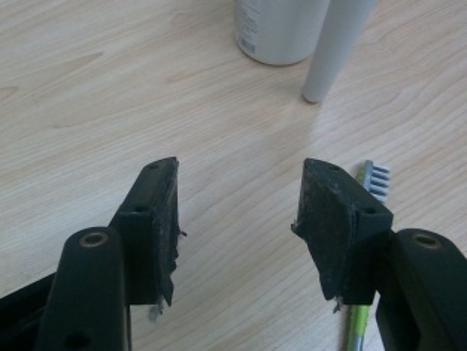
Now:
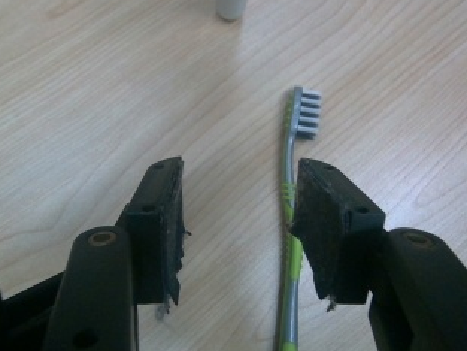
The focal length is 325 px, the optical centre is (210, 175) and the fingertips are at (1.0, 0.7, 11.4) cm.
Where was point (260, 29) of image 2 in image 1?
[336, 112]
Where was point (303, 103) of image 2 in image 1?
[374, 174]
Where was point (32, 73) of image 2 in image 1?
[145, 119]
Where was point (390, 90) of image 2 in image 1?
[453, 176]
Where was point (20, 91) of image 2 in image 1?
[132, 131]
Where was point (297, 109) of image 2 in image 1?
[368, 179]
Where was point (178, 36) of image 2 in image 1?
[267, 109]
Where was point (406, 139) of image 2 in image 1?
out of view
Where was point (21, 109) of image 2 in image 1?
[130, 145]
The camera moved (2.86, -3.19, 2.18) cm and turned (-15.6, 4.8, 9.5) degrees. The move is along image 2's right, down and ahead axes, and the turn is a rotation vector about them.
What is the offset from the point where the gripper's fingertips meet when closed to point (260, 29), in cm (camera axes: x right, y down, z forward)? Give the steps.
Same point in image 1: (336, 112)
Lens distortion: small
Without the rotation = (336, 112) rotated by (15.6, -4.8, -9.5) degrees = (296, -4)
Disparity in x = 296 − 260 = 36 px
Pixels from centre = 296 − 210 = 86 px
Depth = (focal length × move right − pixels from centre × move ahead) ÷ disparity = (325 × 2.86 − 86 × 2.18) ÷ 36 = (929.5 − 187.48) ÷ 36 = 742.02 ÷ 36 = 20.6 cm
Right of the camera = (x − centre x) × depth ÷ focal length = (260 − 210) × 20.6 ÷ 325 = 3.2 cm
Down from the camera = (y − centre y) × depth ÷ focal length = (29 − 175) × 20.6 ÷ 325 = -9.3 cm
Offset = (right, down, depth) − fingertips = (3.2, -9.3, 20.6) − (1.0, 0.7, 11.4) = (2.2, -10.0, 9.2) cm
Between the fingers? no
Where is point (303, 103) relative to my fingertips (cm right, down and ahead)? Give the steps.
Same point in image 1: (374, 174)
Lens distortion: small
Without the rotation = (374, 174) rotated by (15.6, -4.8, -9.5) degrees = (338, 60)
Disparity in y = 60 − 103 = -43 px
Pixels from centre = 60 − 175 = -115 px
Depth = (focal length × move down − pixels from centre × move ahead) ÷ disparity = (325 × (-3.19) − (-115) × 2.18) ÷ (-43) = (-1036.75 − (-250.7)) ÷ (-43) = -786.05 ÷ (-43) = 18.3 cm
Right of the camera = (x − centre x) × depth ÷ focal length = (303 − 210) × 18.3 ÷ 325 = 5.2 cm
Down from the camera = (y − centre y) × depth ÷ focal length = (103 − 175) × 18.3 ÷ 325 = -4.1 cm
Offset = (right, down, depth) − fingertips = (5.2, -4.1, 18.3) − (1.0, 0.7, 11.4) = (4.2, -4.8, 6.9) cm
Between the fingers? no
